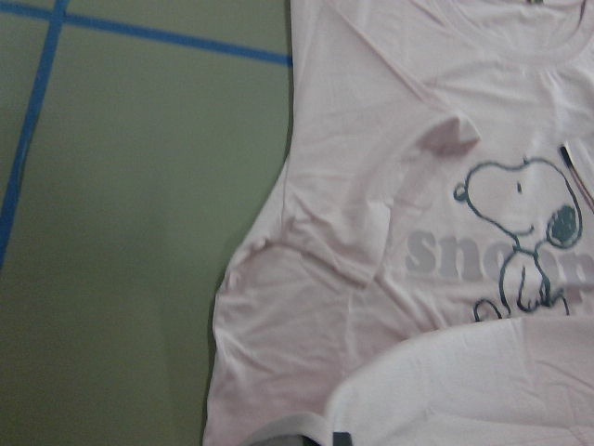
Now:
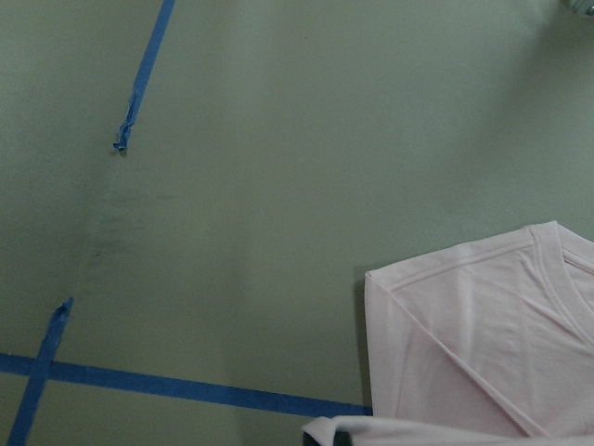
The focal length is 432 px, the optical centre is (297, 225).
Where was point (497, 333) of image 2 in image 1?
[386, 16]
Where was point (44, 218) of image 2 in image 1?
out of view
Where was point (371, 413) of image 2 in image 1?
[293, 59]
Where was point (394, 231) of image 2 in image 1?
out of view
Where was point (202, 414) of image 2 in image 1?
[175, 51]
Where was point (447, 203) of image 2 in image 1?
out of view
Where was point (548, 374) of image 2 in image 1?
[418, 44]
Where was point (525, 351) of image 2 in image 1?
[404, 29]
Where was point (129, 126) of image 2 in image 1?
out of view
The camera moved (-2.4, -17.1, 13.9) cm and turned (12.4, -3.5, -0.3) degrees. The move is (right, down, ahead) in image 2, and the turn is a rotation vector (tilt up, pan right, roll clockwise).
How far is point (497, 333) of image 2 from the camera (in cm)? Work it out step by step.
Same point in image 1: (386, 16)
Lens distortion: small
Corrected for the turn = (386, 16) rotated by (-12.4, 3.5, 0.3) degrees = (407, 120)
Parallax in y = 120 - 333 = -213 px
Pixels from centre = 120 - 225 = -105 px
Depth = (focal length * move down - pixels from centre * move ahead) / parallax = (432 * (-17.1) - (-105) * 13.9) / (-213) = (-7387.2 - (-1459.5)) / (-213) = -5927.7 / (-213) = 27.8 cm
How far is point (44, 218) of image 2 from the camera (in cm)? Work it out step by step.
Same point in image 1: out of view, so can't triangulate
Depth ≈ 28.1 cm
